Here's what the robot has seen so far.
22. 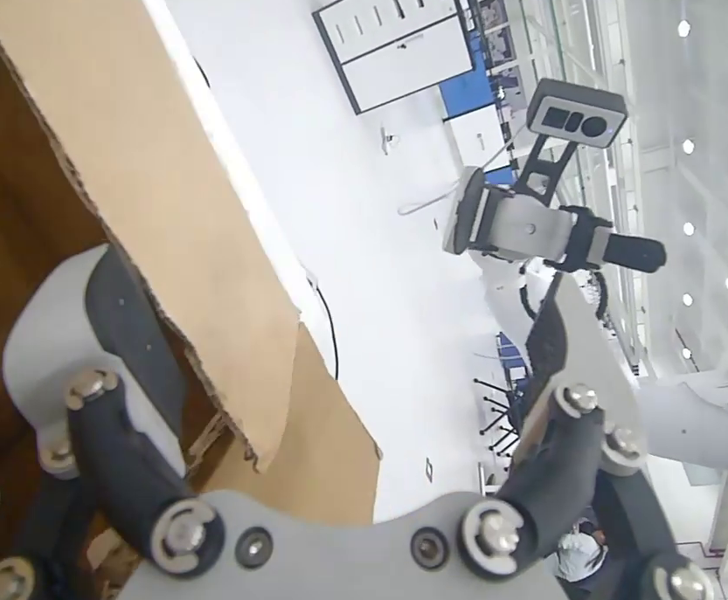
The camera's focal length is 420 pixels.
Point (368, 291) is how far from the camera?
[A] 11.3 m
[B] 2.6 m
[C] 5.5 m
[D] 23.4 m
B
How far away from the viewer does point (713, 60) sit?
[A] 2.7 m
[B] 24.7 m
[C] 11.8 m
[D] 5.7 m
D
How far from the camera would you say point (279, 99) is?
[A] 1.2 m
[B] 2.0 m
B
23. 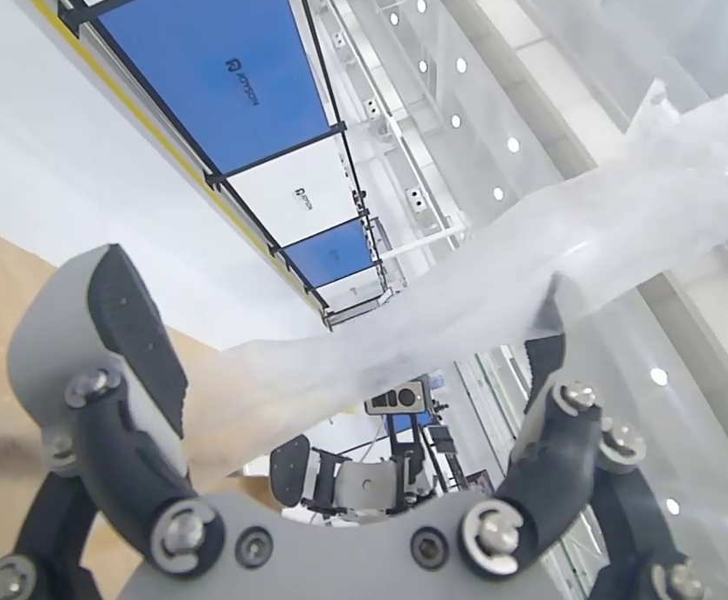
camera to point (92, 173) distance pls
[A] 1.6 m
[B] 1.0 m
A
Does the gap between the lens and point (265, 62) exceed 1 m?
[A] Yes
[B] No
A
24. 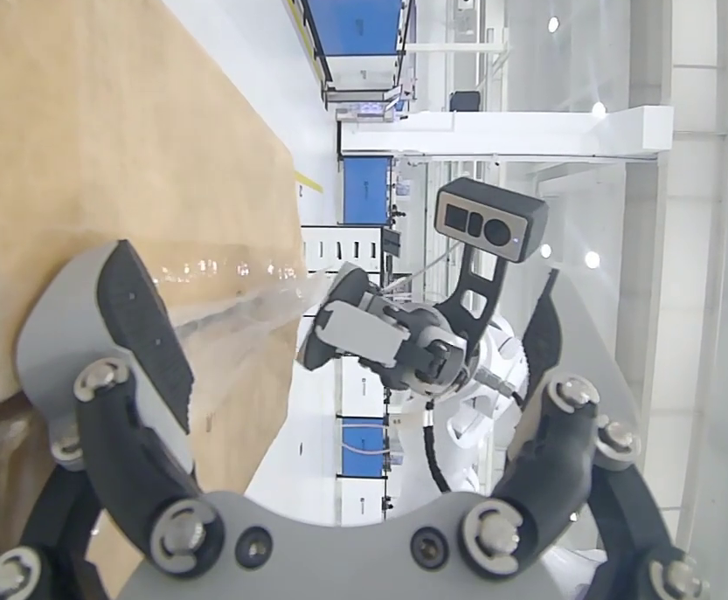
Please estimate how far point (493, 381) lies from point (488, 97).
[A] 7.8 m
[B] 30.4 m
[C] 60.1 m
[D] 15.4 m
A
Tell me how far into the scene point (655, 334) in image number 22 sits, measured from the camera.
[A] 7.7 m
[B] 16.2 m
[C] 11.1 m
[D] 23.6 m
A
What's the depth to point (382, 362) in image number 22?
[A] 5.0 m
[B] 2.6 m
B
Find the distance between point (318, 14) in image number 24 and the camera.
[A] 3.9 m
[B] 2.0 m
A
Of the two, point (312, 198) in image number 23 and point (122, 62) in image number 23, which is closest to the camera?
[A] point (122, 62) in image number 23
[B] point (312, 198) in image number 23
A
